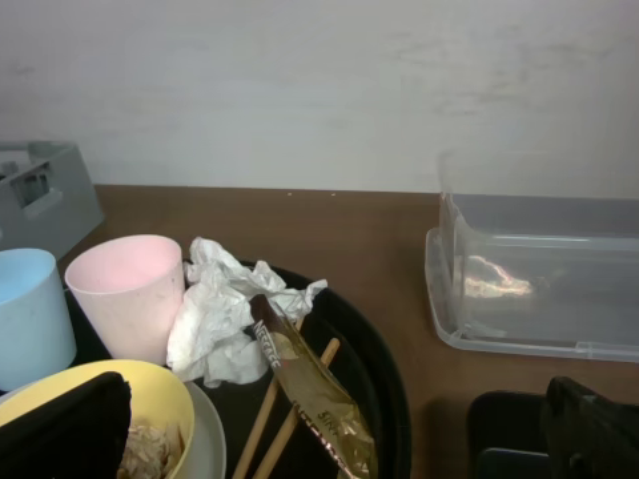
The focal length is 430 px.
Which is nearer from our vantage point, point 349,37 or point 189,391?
point 189,391

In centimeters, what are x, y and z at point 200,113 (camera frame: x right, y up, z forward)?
(-16.7, 17.7, 61.0)

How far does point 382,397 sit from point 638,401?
0.178 metres

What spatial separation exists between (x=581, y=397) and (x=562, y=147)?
0.562 meters

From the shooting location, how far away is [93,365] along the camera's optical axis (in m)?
0.267

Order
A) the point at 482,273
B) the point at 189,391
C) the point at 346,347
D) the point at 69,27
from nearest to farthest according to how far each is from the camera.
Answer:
the point at 189,391 < the point at 482,273 < the point at 346,347 < the point at 69,27

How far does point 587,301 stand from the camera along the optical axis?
0.315 meters

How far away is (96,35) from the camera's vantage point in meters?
0.579

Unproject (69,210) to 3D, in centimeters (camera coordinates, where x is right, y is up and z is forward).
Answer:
(-29.2, 3.4, 51.2)

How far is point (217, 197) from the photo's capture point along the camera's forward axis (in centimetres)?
63.0

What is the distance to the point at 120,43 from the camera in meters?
0.579

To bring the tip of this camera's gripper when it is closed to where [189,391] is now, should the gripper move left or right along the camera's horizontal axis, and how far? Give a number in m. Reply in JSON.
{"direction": "left", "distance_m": 0.075}

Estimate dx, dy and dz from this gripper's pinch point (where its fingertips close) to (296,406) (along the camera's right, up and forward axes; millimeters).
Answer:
(-17, -68, 171)

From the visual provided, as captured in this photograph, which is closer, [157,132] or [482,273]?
[482,273]

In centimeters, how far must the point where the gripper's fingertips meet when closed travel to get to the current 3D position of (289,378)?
19.6

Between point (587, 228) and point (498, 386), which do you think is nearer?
point (498, 386)

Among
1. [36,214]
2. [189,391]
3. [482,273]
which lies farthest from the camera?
[36,214]

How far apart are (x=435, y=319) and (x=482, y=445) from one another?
0.122 m

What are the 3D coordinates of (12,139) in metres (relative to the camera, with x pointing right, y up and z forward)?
(-0.476, 0.156, 0.680)

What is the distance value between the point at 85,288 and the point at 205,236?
0.739 ft

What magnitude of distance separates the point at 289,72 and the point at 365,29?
110mm

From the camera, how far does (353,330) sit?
1.119ft

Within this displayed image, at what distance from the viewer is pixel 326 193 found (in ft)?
2.051

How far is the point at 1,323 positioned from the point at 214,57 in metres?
0.416

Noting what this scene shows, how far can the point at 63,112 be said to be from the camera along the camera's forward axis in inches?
25.36

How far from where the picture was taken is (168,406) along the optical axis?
257mm

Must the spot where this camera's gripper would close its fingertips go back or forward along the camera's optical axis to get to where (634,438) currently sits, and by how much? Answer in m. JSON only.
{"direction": "back", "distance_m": 0.030}
